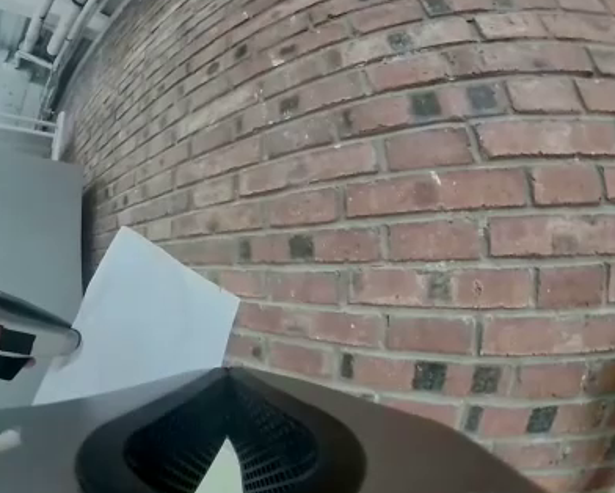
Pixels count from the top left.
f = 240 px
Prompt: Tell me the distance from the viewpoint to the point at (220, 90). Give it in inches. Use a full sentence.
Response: The point at (220, 90) lies at roughly 16.9 in from the camera.

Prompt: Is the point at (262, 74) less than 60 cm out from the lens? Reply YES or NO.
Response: YES.

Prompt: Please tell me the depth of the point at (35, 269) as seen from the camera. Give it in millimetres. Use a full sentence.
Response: Looking through the camera, the point at (35, 269) is about 417 mm away.

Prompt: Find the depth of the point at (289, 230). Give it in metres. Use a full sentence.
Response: The camera is separated from the point at (289, 230) by 0.373 m.

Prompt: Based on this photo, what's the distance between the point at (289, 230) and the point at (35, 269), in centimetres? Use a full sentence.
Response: The straight-line distance between the point at (289, 230) and the point at (35, 269) is 79.7 cm.

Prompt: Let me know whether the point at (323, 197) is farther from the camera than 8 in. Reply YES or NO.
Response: YES.

